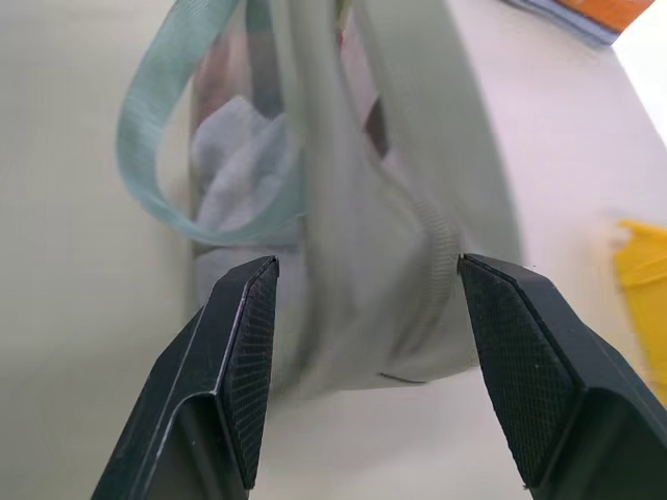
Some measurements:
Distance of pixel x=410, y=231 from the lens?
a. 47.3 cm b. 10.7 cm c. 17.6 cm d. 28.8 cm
b.
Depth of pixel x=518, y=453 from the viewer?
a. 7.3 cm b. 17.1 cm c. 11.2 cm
a.
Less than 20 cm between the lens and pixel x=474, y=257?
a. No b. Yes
b.
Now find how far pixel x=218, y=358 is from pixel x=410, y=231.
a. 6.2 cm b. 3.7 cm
a.
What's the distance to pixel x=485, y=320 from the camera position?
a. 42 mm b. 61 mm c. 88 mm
c.
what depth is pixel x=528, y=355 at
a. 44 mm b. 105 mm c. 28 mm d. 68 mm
d.
